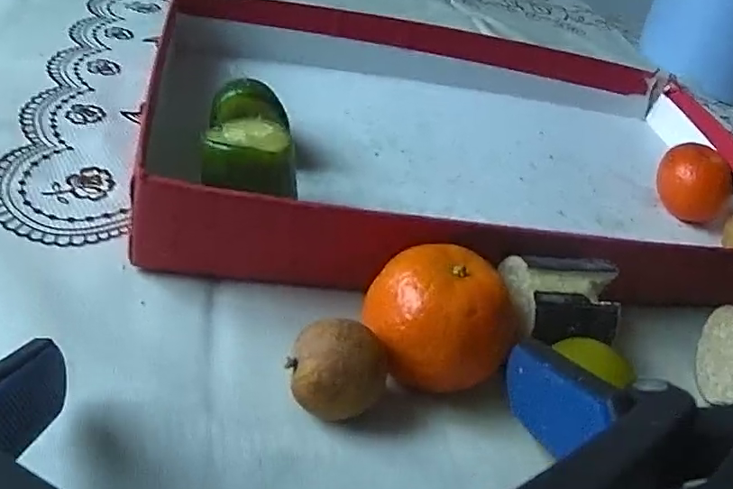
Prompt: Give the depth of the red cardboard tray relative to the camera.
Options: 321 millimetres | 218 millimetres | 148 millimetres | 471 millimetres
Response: 321 millimetres

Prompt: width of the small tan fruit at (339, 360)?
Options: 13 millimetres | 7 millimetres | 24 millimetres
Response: 24 millimetres

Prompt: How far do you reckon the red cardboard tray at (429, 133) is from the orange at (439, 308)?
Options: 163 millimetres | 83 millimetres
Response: 163 millimetres

